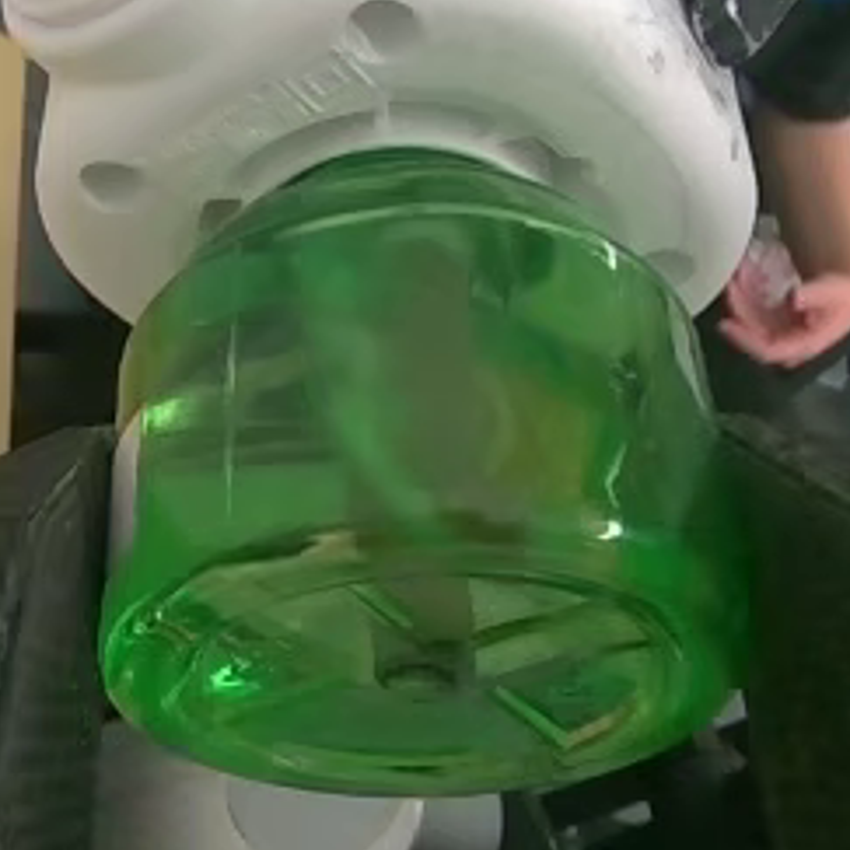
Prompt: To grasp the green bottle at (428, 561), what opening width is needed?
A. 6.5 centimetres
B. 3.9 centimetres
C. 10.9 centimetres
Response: B. 3.9 centimetres

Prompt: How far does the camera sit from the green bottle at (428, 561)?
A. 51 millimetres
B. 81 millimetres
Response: B. 81 millimetres

